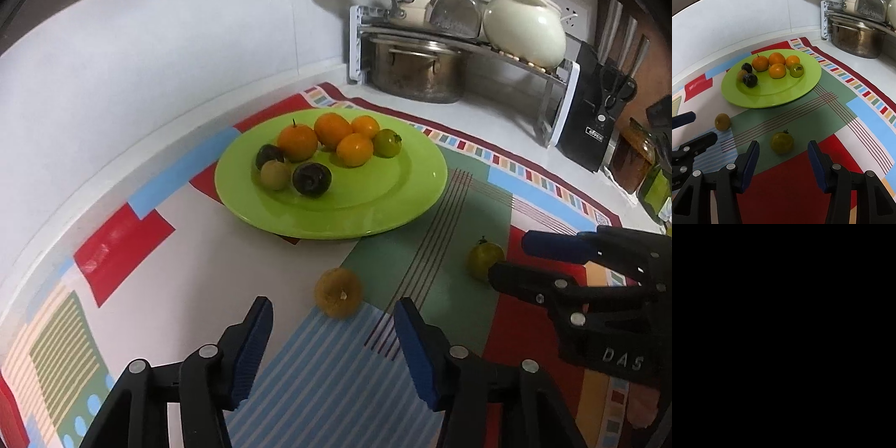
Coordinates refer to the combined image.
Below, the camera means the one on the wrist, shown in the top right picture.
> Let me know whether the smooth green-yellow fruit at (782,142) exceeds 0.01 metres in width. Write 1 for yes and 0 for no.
1
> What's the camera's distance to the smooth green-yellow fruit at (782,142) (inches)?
5.4 inches
